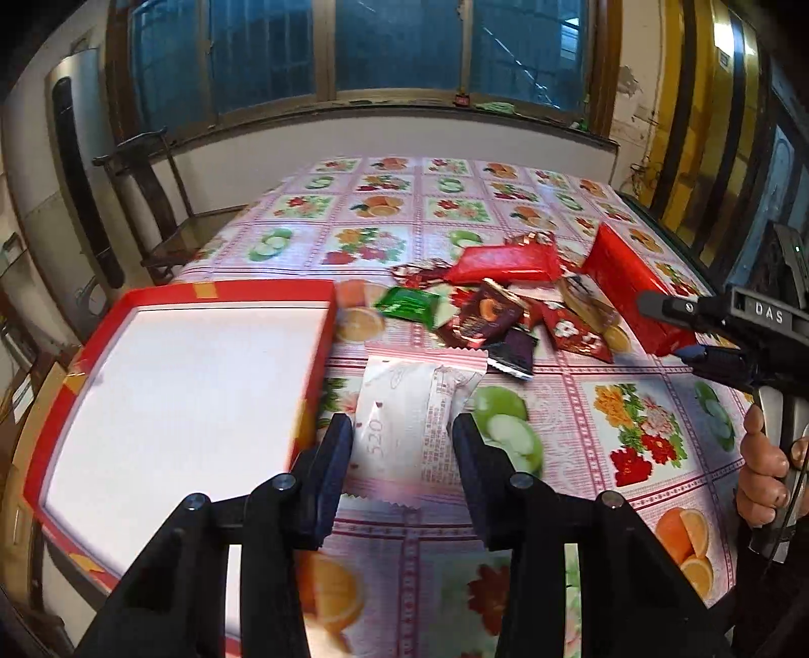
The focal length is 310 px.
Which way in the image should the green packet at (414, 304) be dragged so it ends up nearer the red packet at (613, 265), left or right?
right

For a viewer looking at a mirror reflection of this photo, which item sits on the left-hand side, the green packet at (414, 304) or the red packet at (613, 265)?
the red packet

